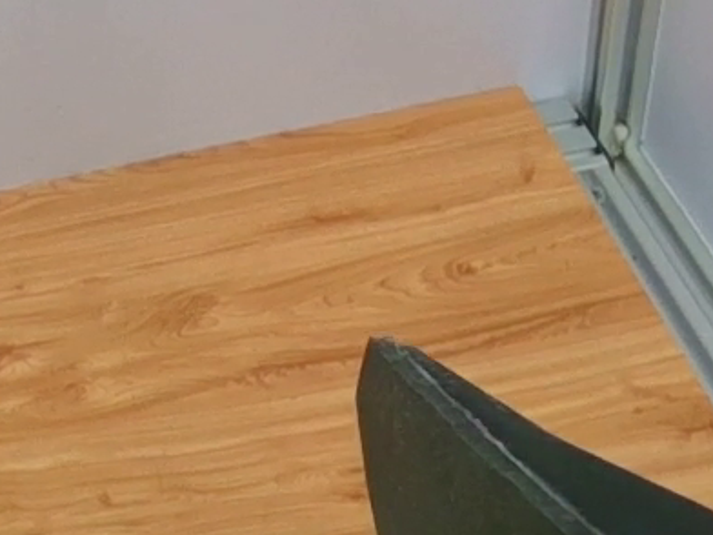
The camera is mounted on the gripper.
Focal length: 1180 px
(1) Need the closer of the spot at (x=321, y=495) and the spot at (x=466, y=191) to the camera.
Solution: spot at (x=321, y=495)
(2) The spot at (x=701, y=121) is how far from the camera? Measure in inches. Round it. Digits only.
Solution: 29
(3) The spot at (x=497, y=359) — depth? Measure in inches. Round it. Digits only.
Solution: 25
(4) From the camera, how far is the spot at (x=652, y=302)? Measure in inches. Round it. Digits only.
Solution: 26
